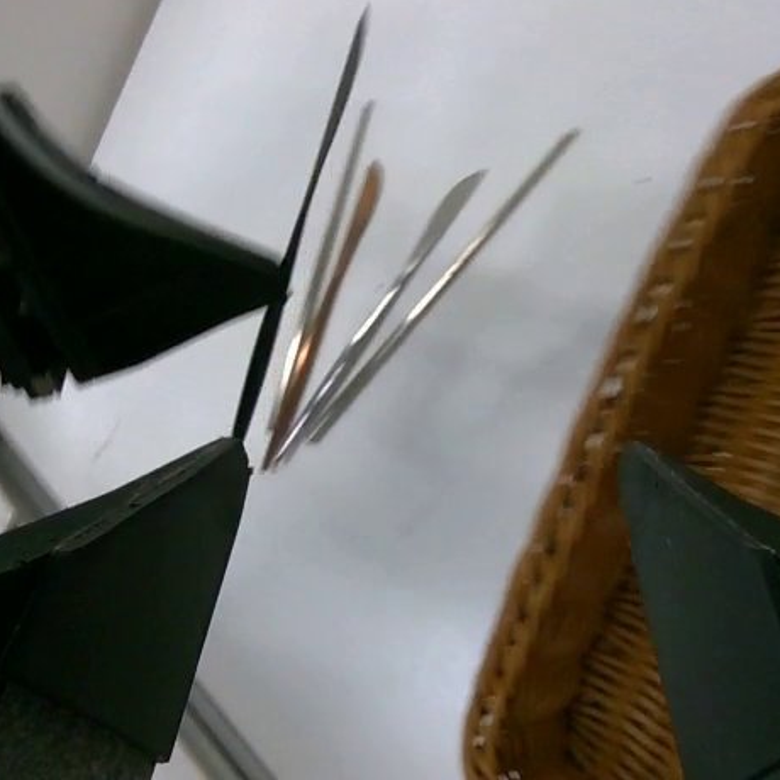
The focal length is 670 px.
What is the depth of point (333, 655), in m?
0.358
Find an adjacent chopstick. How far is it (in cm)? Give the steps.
Pixel: (453, 202)
Endpoints: (276, 463), (473, 174)
Size in pixels = √((473 − 276)² + (463 − 174)²) = 350 px
Physical size ≈ 21.4 cm
Distance = focal length × physical size ÷ size in pixels = 670 × 21.4 ÷ 350 = 41.0 cm
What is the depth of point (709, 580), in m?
0.096
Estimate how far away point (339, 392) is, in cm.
40.2
